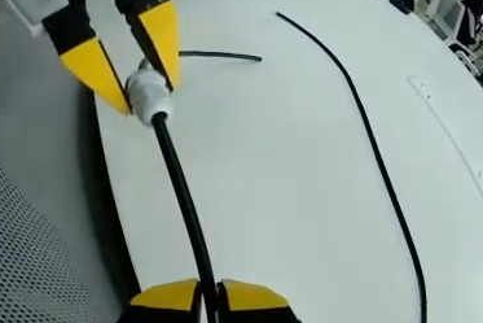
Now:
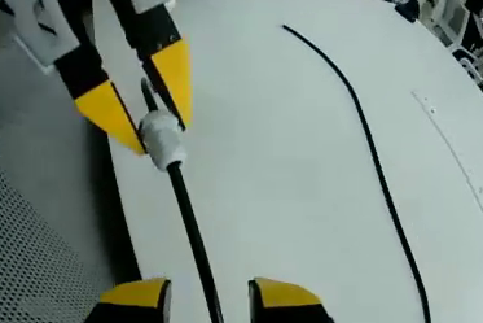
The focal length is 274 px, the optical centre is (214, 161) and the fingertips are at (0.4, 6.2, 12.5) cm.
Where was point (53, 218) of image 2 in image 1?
[47, 210]
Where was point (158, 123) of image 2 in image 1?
[144, 79]
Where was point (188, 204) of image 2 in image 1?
[176, 162]
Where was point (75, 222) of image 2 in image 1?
[68, 213]
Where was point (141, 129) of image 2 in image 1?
[128, 87]
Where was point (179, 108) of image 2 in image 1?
[167, 69]
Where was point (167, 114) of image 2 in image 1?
[154, 72]
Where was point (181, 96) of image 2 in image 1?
[169, 57]
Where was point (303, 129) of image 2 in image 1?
[299, 112]
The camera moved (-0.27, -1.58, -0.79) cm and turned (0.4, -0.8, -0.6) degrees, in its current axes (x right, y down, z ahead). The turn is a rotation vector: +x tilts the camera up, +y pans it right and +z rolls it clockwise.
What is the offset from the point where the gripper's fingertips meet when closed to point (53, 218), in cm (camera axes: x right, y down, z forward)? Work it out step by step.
Same point in image 1: (47, 210)
Lens distortion: too large to triangulate
Depth ≈ 20.4 cm
Right of the camera ≈ -13.9 cm
Down from the camera ≈ 5.0 cm
Offset = (right, down, depth) - fingertips = (-13.9, 5.0, 20.4) - (0.4, 6.2, 12.5) = (-14.3, -1.2, 7.9) cm
Between the fingers? no
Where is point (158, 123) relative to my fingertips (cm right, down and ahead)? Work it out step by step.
Same point in image 1: (144, 79)
Lens distortion: too large to triangulate
Depth ≈ 14.0 cm
Right of the camera = (x - centre x) * depth / focal length = (158 - 214) * 14.0 / 274 = -2.9 cm
Down from the camera = (y - centre y) * depth / focal length = (123 - 161) * 14.0 / 274 = -1.9 cm
Offset = (right, down, depth) - fingertips = (-2.9, -1.9, 14.0) - (0.4, 6.2, 12.5) = (-3.3, -8.1, 1.5) cm
Between the fingers? no
